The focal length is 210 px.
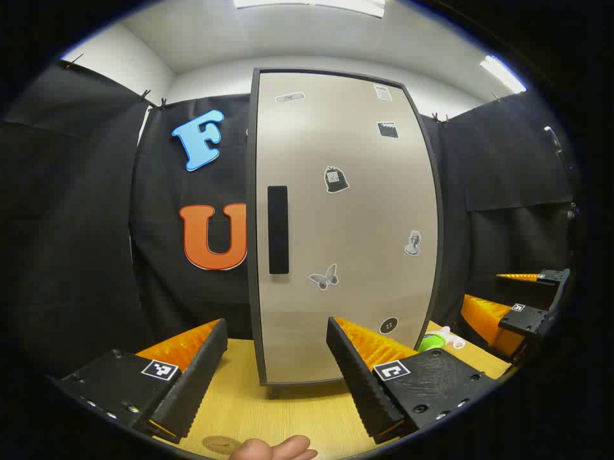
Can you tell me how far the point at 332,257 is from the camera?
336 mm

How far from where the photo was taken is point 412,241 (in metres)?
0.356

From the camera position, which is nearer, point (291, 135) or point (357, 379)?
point (357, 379)

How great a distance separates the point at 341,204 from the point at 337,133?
154 millimetres

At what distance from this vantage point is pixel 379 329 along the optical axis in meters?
0.351

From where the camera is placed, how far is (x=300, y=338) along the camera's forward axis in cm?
33.3

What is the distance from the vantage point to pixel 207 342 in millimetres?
97

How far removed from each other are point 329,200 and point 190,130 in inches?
34.74

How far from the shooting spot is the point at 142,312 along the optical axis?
0.641 meters

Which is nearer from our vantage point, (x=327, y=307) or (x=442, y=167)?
(x=327, y=307)

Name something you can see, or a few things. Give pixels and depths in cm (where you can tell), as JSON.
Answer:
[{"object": "round wooden coaster", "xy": [220, 444]}, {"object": "small green toy", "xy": [438, 338], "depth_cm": 47.6}, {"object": "cabinet", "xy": [348, 211], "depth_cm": 33.9}, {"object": "black vertical handle", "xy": [277, 230], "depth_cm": 32.3}]

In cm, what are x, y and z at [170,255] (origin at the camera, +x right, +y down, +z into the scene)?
(-57.3, 12.2, 72.0)

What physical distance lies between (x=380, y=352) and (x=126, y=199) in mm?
1004

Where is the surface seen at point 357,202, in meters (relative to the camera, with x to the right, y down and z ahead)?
(0.087, -0.053, 0.341)

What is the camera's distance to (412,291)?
0.359 m

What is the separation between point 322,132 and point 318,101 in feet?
0.301

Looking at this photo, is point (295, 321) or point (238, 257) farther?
point (238, 257)

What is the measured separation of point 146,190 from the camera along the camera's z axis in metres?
0.706
